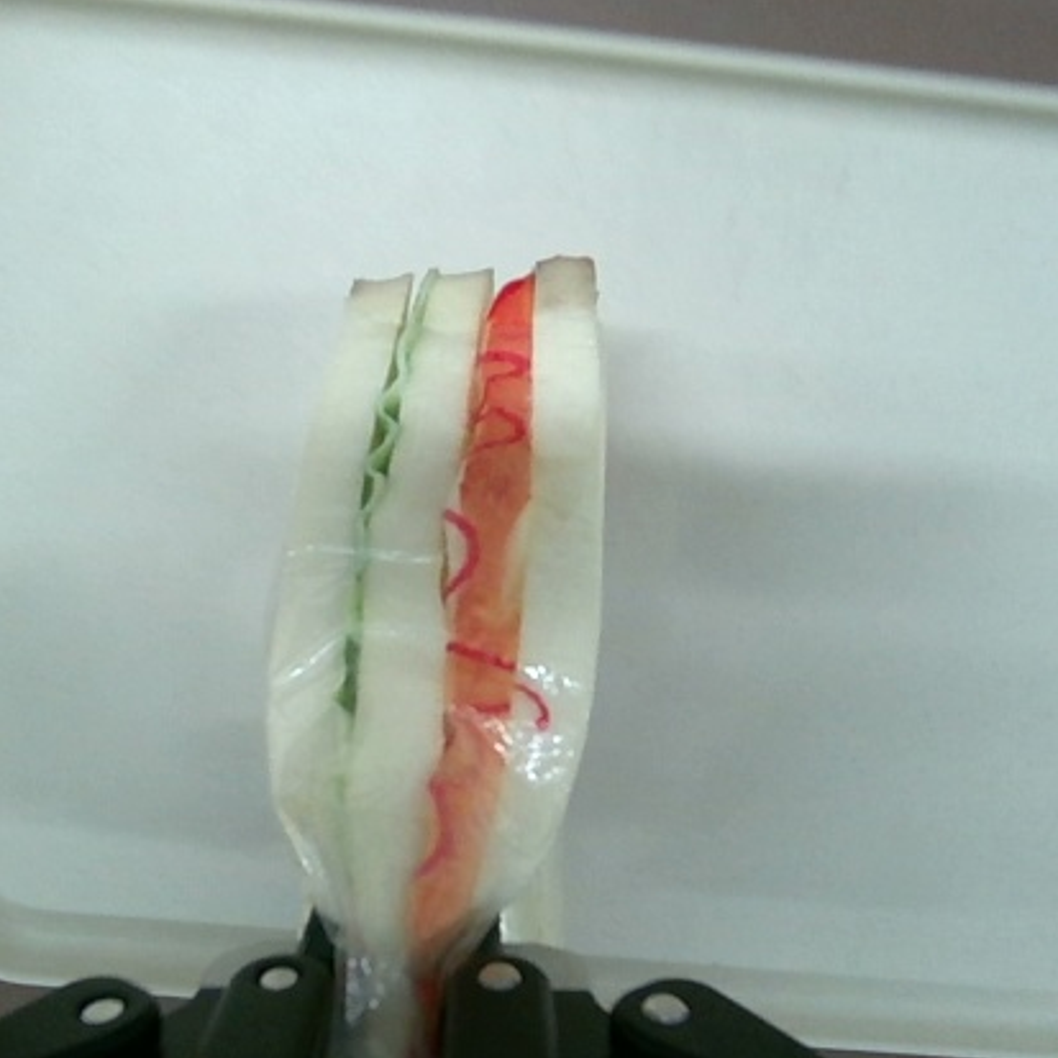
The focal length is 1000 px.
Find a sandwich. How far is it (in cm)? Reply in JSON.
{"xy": [431, 618], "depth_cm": 13.3}
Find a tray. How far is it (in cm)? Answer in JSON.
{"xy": [949, 470], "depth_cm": 25.8}
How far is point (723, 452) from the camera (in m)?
0.257
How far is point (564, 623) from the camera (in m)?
0.133
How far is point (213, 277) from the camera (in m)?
0.244
